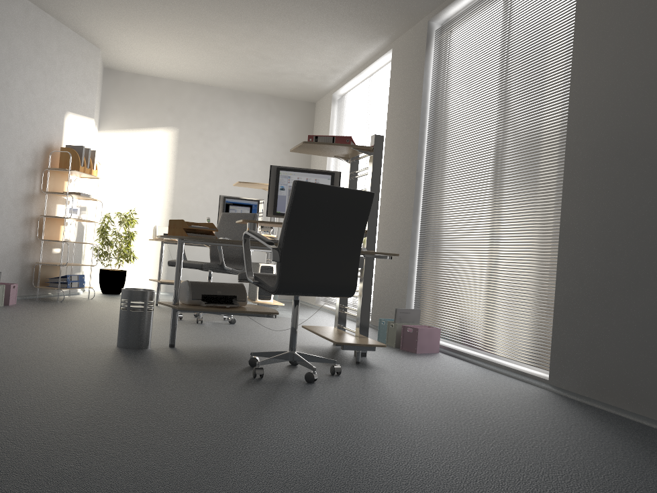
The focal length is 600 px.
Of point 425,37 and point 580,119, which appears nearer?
point 580,119

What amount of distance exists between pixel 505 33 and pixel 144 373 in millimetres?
3437

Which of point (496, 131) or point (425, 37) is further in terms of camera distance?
point (425, 37)

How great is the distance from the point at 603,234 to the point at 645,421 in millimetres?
977

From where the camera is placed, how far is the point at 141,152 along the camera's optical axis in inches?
321

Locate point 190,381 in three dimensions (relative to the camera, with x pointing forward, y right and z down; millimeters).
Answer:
(2940, -684, 669)

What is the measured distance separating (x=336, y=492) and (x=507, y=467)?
68 cm

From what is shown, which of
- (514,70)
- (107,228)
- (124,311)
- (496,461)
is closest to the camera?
(496,461)

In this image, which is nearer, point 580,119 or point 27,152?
point 580,119

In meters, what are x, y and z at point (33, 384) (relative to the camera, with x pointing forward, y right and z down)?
(2.63, -1.31, 0.61)

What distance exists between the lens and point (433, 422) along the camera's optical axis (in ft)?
8.34

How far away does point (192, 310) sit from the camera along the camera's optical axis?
3.92m

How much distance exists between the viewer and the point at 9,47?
18.7ft

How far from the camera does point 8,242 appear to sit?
5.89 meters

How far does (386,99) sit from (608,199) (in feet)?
12.0

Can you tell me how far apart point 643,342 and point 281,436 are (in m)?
1.88

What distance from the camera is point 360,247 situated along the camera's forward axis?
330 centimetres

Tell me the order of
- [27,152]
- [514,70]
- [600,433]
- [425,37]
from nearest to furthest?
[600,433], [514,70], [425,37], [27,152]

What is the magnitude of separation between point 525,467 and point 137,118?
737cm

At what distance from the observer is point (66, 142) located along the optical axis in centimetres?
670

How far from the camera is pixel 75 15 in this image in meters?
6.20

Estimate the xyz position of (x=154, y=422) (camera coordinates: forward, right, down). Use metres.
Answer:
(2.22, -0.65, 0.65)

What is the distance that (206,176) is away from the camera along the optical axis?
8.43m
